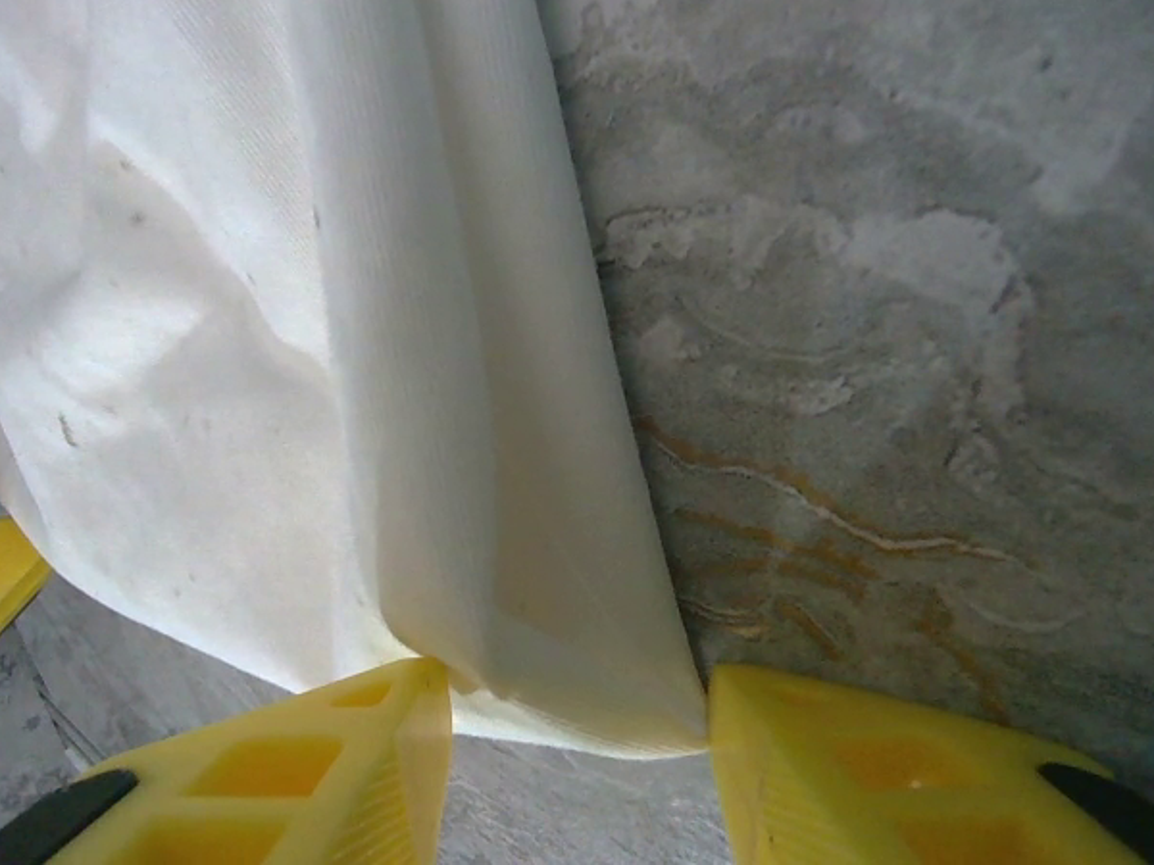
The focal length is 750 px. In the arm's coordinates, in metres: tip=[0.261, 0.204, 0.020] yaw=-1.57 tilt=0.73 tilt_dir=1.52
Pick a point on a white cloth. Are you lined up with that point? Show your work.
White cloth: at (291, 393)
Where the gripper would land if lowered vertically: (586, 688)
Error right in the image: about -0.059 m
Error up in the image: about 0.026 m
Image right, in the arm's axes = (cos(yaw), sin(yaw)) = (cos(-1.57), sin(-1.57)) = (0.001, -1.000)
Image up, in the arm's axes = (-sin(yaw), cos(yaw)) = (1.000, 0.001)
Move = error right * image right + error up * image up = -0.059 * (0.001, -1.000) + 0.026 * (1.000, 0.001) = (0.026, 0.059) m
New position = tip + move = (0.261, 0.204) + (0.026, 0.059) = (0.287, 0.263) m
Distance to move = sqrt(0.026^2 + 0.059^2) = 0.064 m
Lined up (within 0.02 m)? 0.064 >= 0.02, so no
